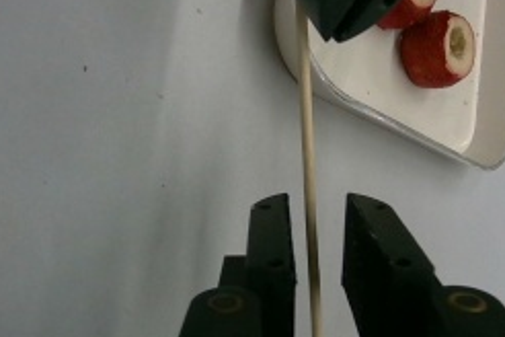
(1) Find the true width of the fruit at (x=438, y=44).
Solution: 3.3 centimeters.
